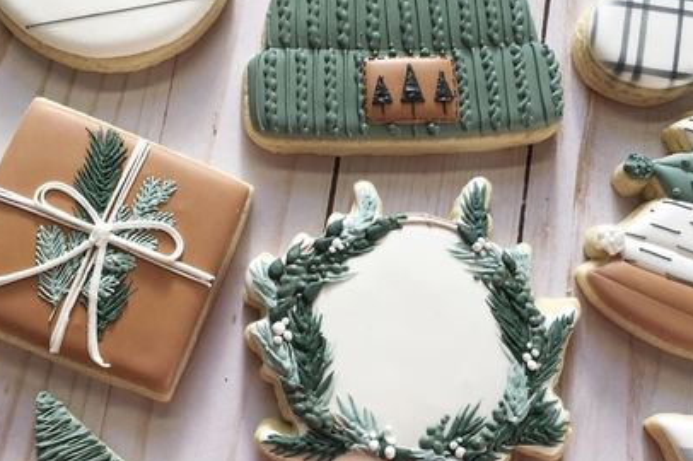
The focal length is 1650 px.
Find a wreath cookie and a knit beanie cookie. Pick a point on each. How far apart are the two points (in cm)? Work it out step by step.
Wreath cookie: at (410, 349), depth ≈ 44.8 cm
Knit beanie cookie: at (398, 26), depth ≈ 46.5 cm
Gap across the image ≈ 9.0 cm
Depth gap = 46.5 - 44.8 = 1.7 cm
Total distance = sqrt(gap across the image^2 + depth gap^2) = sqrt(9.0^2 + 1.7^2) = 9.2 cm
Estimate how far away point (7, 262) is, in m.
0.447
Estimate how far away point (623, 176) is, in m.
0.468
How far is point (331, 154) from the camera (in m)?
0.471
